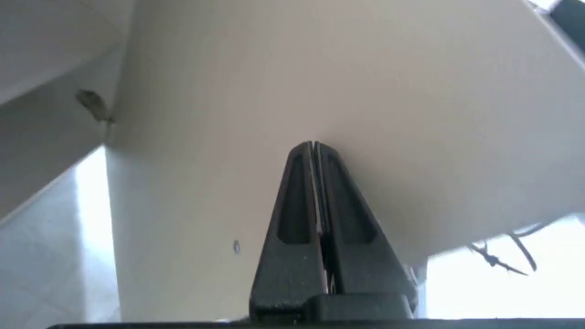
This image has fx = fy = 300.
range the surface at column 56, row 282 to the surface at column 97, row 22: 486 mm
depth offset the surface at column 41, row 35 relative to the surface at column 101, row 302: -257 mm
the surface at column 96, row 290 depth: 596 mm
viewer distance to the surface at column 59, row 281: 566 mm
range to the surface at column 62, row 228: 603 mm
